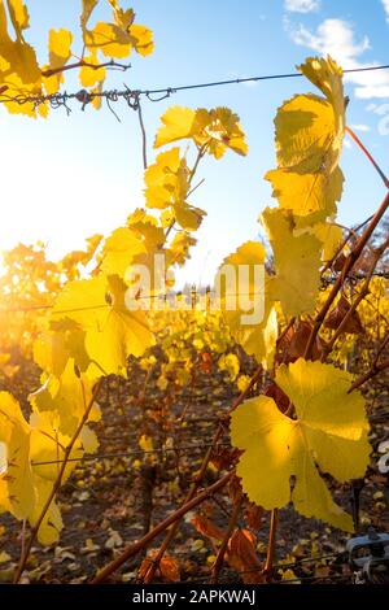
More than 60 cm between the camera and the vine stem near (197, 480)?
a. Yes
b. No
a
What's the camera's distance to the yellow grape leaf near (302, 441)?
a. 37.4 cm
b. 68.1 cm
b
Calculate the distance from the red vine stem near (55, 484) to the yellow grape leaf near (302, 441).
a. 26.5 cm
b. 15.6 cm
a
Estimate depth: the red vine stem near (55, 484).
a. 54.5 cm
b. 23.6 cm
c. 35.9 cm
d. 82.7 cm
d
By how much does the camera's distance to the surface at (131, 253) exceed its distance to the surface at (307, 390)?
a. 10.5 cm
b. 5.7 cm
a
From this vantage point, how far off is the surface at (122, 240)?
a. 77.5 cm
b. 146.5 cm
a
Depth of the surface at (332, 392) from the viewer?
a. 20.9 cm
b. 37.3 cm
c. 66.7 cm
c
